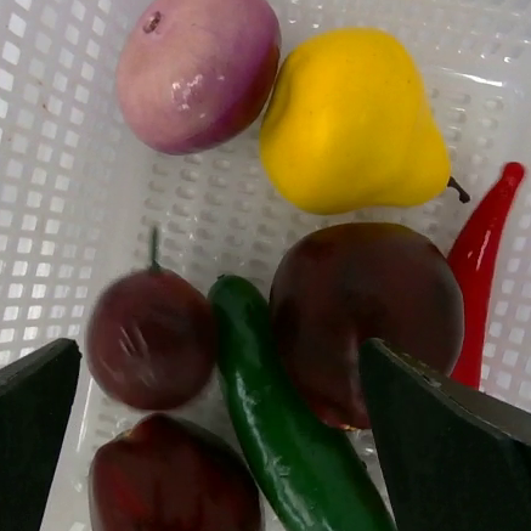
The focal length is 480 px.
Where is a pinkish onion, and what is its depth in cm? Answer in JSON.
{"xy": [201, 54], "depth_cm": 18.4}
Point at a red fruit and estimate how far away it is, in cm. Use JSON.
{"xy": [174, 497], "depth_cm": 19.2}
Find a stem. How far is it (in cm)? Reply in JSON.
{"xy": [452, 181], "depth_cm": 23.2}
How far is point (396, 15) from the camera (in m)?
0.214
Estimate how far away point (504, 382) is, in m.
0.215
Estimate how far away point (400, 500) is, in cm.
11.6
